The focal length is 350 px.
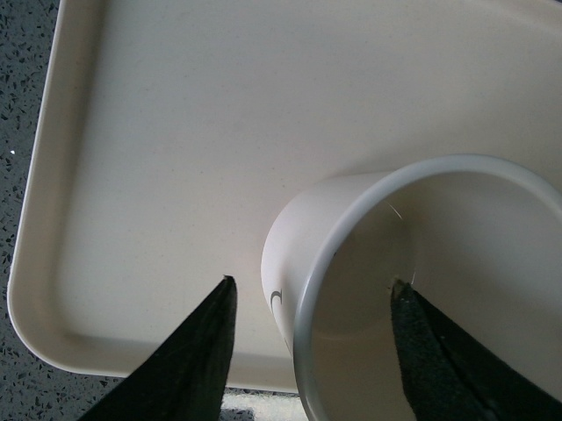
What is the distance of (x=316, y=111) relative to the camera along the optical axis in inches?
6.90

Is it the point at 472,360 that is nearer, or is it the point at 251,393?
the point at 472,360

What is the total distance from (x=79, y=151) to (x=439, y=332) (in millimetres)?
157

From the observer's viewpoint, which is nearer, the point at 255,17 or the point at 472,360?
the point at 472,360

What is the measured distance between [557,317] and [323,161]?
11.2cm

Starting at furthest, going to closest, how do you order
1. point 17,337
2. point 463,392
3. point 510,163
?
1. point 17,337
2. point 510,163
3. point 463,392

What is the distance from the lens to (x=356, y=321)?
0.577ft

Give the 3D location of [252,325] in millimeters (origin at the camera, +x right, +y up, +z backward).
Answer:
(-14, -55, -173)

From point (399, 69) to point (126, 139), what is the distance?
0.141m

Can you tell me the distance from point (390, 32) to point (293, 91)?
0.061 metres

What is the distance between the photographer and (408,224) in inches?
7.03

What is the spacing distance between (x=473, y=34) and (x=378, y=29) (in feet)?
0.185

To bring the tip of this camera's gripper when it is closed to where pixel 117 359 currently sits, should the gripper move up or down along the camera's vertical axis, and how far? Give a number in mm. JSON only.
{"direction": "down", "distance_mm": 44}

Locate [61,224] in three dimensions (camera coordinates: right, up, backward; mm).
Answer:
(-97, -4, -154)

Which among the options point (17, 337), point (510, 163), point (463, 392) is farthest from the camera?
point (17, 337)

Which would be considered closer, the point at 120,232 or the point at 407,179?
the point at 407,179

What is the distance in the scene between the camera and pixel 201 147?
16.5 cm

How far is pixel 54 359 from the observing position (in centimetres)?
14.7

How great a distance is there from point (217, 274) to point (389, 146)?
110 mm

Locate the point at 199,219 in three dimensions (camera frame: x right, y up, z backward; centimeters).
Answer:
(-3.8, -0.2, -16.6)

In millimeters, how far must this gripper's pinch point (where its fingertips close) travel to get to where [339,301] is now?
79

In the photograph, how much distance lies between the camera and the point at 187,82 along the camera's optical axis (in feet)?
0.536

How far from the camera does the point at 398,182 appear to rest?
0.281 feet

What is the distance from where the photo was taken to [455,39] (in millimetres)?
188

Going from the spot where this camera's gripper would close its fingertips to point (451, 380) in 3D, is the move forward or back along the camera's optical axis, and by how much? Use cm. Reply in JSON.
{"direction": "back", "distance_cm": 3.1}

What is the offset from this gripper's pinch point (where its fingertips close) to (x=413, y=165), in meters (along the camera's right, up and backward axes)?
(0.025, 0.034, 0.013)

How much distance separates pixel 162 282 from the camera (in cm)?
16.4
